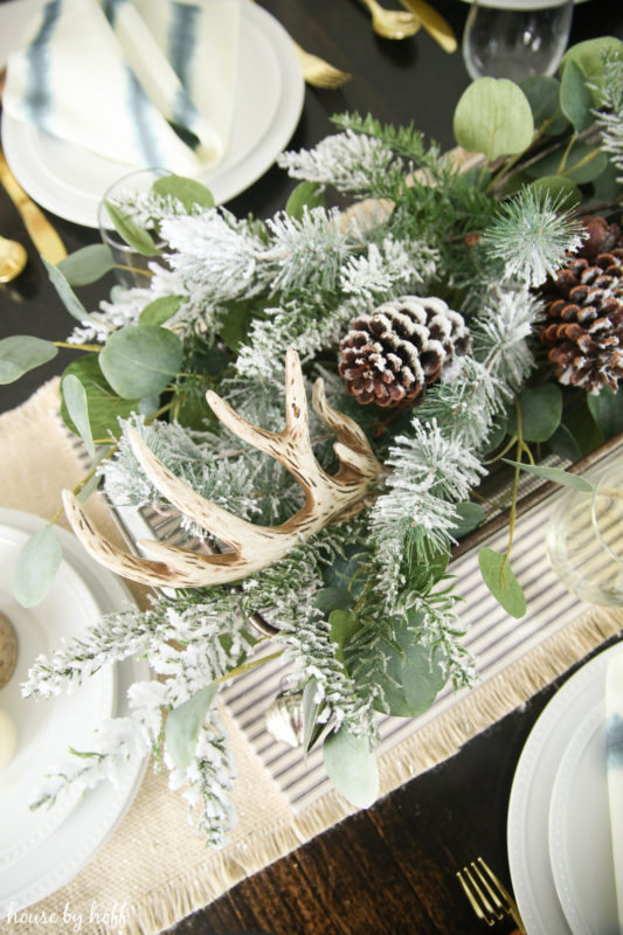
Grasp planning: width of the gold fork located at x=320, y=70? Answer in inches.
The gold fork located at x=320, y=70: about 1.1 inches.
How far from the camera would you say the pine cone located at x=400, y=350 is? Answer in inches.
About 24.4 inches.
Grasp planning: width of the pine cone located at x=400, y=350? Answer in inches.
Something like 2.5 inches.
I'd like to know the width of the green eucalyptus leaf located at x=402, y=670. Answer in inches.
2.2 inches
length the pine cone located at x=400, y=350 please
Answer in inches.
Approximately 3.5 inches.
